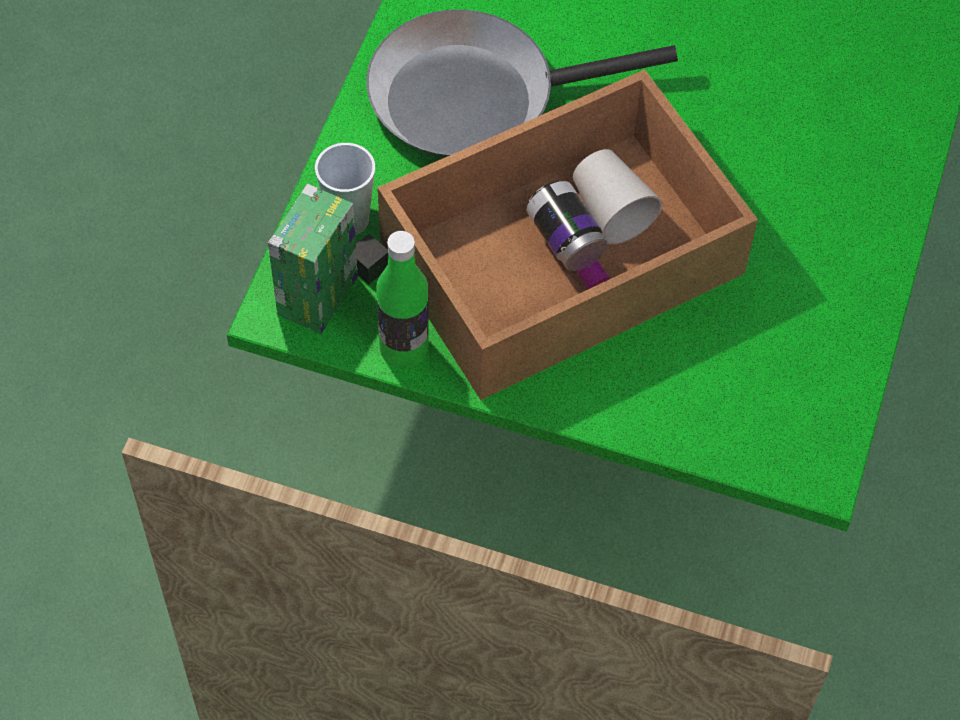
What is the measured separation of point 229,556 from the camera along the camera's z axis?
2.392 metres

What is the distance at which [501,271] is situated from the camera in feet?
8.283

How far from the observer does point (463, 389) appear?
244.1 cm

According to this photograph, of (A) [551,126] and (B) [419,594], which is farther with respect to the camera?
(A) [551,126]

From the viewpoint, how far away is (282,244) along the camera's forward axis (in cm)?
234.9

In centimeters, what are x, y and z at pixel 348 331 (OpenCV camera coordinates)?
(-16.2, -3.5, 248.0)

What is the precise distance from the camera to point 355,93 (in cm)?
266.6

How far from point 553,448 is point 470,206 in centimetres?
78.7

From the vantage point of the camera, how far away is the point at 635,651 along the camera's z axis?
7.344 feet

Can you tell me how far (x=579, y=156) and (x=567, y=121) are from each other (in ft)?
0.303

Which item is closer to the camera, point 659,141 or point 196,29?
point 659,141

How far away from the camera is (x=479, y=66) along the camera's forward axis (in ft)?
8.817

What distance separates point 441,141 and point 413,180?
18.9cm

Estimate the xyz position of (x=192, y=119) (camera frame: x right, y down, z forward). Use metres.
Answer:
(-0.511, -0.427, 3.586)

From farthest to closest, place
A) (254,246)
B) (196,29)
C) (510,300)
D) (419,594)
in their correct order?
(196,29)
(254,246)
(510,300)
(419,594)

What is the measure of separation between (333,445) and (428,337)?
84.4 cm

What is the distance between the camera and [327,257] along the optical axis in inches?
93.52
